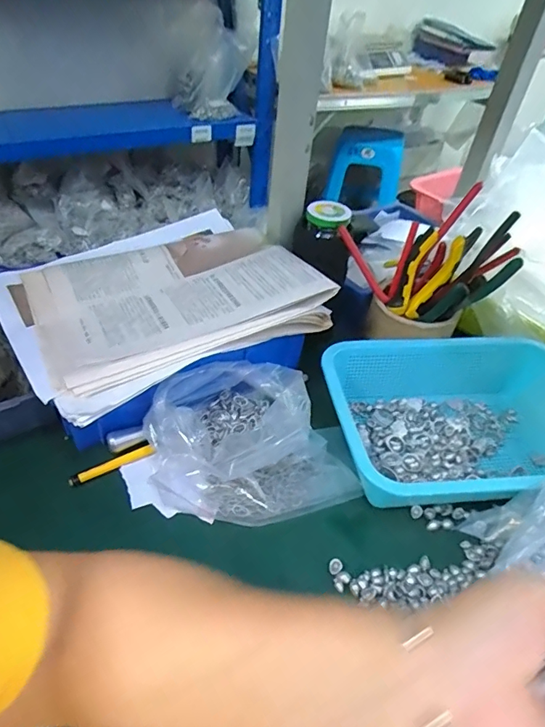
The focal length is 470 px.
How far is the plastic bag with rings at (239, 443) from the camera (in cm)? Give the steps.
Edge pixels: (151, 481), (359, 481)
Actual size ~ 20.1 cm
Apparent size = 359 - 151 = 208 px
Distance from the camera = focal length * actual size / apparent size = 470 * 20.1 / 208 = 45.4 cm
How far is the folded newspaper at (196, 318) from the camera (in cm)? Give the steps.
Edge pixels: (40, 352), (331, 280)
Actual size ~ 31.5 cm
Apparent size = sqrt((331 - 40)**2 + (352 - 280)**2) = 300 px
Distance from the camera = focal length * actual size / apparent size = 470 * 31.5 / 300 = 49.4 cm
